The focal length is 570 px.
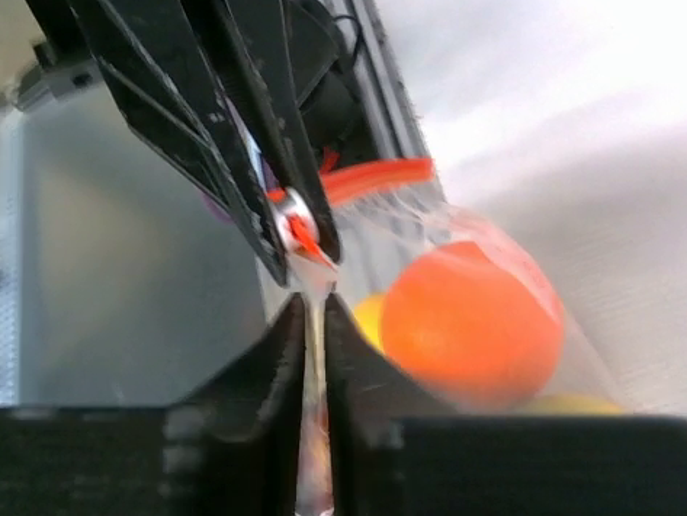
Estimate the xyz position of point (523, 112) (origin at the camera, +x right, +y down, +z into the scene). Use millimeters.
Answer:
(136, -110, 439)

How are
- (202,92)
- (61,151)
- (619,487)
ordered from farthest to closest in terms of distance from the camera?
(61,151) → (202,92) → (619,487)

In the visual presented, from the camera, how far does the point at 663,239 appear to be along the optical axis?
1.205 ft

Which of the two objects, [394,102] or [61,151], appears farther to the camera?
[61,151]

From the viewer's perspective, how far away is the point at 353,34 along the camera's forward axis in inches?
20.35

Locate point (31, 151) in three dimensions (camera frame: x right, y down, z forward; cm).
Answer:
(-34.0, -11.5, 59.8)

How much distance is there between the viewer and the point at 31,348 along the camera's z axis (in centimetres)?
52.6

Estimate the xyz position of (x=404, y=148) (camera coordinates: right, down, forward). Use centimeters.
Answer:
(4.9, -8.8, 46.5)

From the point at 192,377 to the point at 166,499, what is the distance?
0.458 m

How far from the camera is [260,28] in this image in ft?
0.509

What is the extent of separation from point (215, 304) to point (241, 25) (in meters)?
0.377

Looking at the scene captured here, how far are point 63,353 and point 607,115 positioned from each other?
49.9 centimetres

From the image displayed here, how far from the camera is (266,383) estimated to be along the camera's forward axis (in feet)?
0.322

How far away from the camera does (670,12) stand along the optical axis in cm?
41.7

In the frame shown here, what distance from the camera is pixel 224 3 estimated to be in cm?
15.1

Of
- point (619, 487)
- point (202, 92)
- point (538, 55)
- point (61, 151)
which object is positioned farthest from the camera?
point (61, 151)

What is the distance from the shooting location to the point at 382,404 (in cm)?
8.8

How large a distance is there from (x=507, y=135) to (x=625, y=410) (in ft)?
0.694

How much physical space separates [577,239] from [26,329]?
49.4 centimetres

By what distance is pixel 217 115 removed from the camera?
15.2 cm

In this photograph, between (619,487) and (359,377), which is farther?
(359,377)

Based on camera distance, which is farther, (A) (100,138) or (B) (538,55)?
(A) (100,138)

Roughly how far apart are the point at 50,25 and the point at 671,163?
1.211 feet
